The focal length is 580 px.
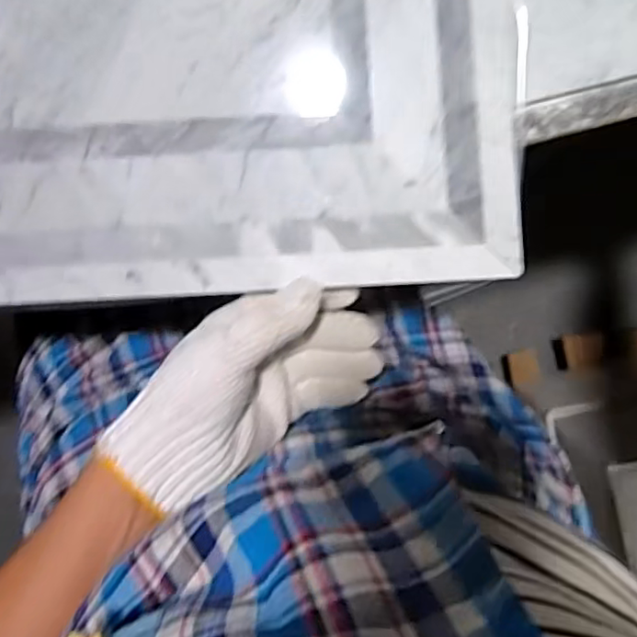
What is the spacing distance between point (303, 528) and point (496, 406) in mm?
233

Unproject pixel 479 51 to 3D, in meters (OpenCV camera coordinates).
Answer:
(0.094, -0.157, 0.314)

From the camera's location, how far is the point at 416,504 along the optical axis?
8.39 inches

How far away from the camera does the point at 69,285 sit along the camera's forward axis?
34.2 centimetres

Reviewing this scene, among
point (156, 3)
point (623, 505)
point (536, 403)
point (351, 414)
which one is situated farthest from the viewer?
point (536, 403)

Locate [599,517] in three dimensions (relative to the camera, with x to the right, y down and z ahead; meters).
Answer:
(0.338, 0.223, 0.756)

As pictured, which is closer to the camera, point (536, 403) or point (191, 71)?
point (191, 71)

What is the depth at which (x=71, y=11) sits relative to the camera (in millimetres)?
315

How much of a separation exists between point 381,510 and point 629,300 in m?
1.120

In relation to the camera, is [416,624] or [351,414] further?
[351,414]

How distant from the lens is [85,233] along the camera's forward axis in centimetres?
33.7

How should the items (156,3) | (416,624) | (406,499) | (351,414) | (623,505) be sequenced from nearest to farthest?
1. (416,624)
2. (406,499)
3. (156,3)
4. (351,414)
5. (623,505)

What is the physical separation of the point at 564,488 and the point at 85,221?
0.331 meters

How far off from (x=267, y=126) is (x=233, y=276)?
0.089 meters

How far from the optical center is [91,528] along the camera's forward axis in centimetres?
30.4

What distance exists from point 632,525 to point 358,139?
0.636 meters

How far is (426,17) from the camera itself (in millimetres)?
308

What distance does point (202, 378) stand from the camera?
12.13 inches

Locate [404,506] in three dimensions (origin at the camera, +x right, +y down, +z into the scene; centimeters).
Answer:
(3.0, 5.9, 21.4)

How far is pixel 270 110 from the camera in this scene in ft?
1.057

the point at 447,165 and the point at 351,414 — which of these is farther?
the point at 351,414

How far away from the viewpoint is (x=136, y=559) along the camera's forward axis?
263mm

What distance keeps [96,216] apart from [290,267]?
11.6cm
